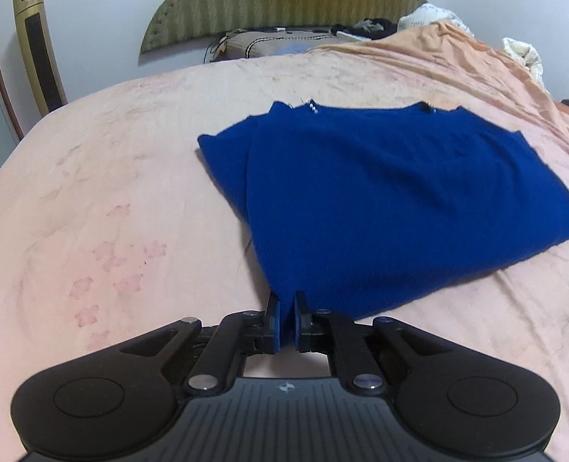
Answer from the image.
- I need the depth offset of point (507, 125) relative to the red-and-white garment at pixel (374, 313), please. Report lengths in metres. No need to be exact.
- not in the image
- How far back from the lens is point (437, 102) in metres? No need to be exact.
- about 0.39 metres
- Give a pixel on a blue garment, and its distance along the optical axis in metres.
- (383, 192), 0.21 metres
